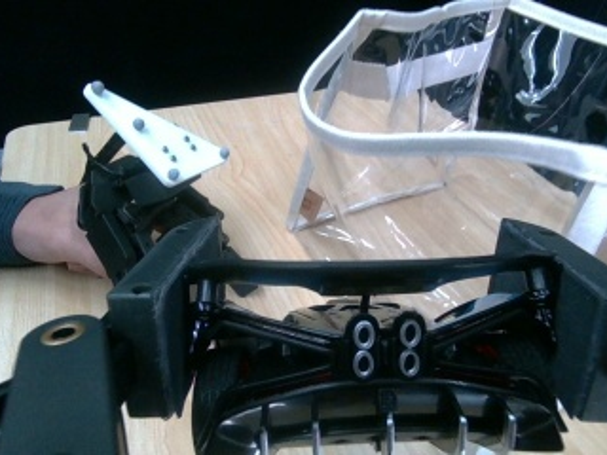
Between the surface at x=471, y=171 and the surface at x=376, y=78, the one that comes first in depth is the surface at x=376, y=78.
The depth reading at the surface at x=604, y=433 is 0.265 meters.
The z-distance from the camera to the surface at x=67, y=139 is 0.516 meters.
